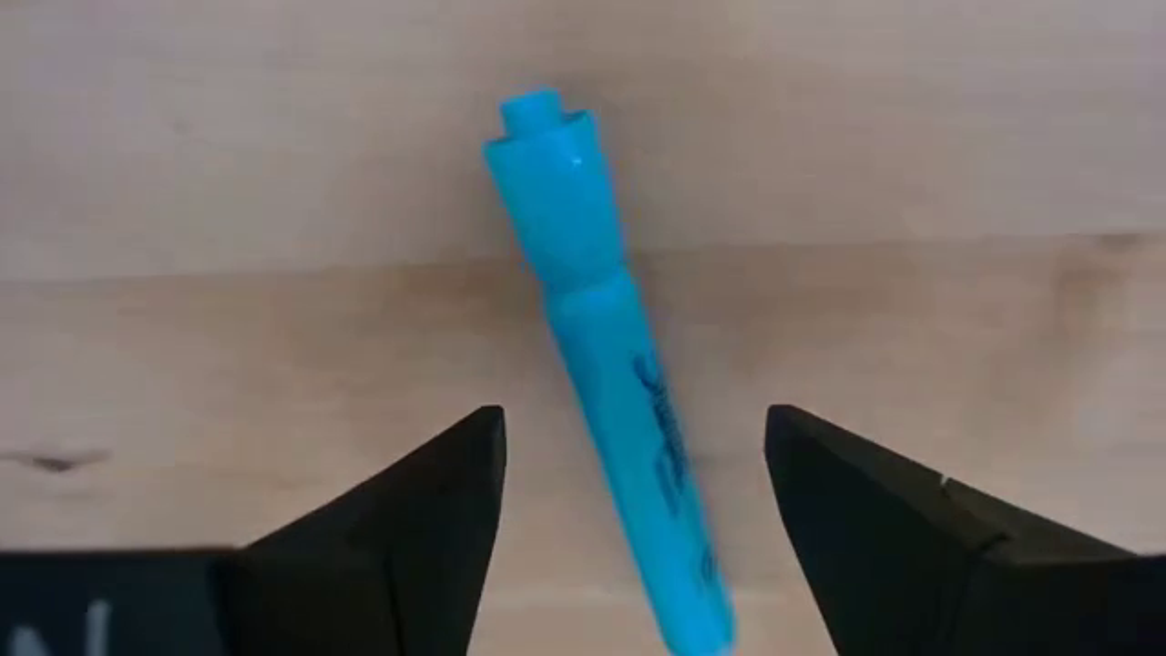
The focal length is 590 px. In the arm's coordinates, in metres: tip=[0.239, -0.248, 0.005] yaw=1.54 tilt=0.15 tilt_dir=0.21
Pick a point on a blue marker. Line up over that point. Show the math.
Blue marker: at (609, 394)
Where the gripper would land: (642, 436)
Offset right in the image ≈ -0.006 m
Offset up in the image ≈ 0.011 m
Image right, in the arm's axes = (cos(yaw), sin(yaw)) = (cos(1.54), sin(1.54)) = (0.031, 1.000)
Image up, in the arm's axes = (-sin(yaw), cos(yaw)) = (-1.000, 0.031)
Move = offset right × image right + offset up × image up = -0.006 × (0.031, 1.000) + 0.011 × (-1.000, 0.031) = (-0.011, -0.006) m
Target = tip + move = (0.239, -0.248) + (-0.011, -0.006) = (0.228, -0.254) m
Length of the move = √((-0.011)² + (-0.006)²) = 0.013 m
Lined up before moving (within 0.02 m)? 0.013 < 0.02, so yes
